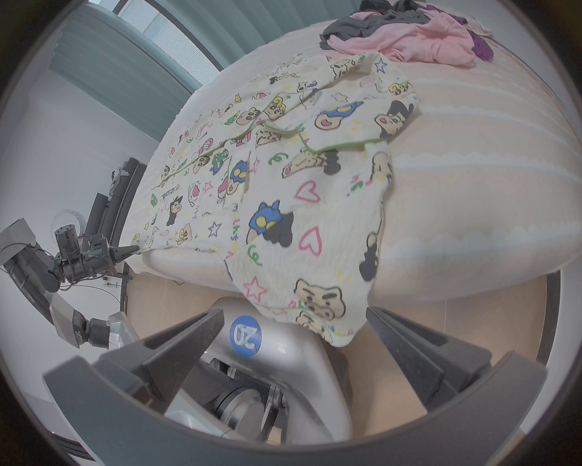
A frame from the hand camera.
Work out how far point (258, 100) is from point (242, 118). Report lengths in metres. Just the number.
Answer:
0.052
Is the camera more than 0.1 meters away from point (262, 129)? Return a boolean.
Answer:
true
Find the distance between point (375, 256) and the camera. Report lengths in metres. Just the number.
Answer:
0.107
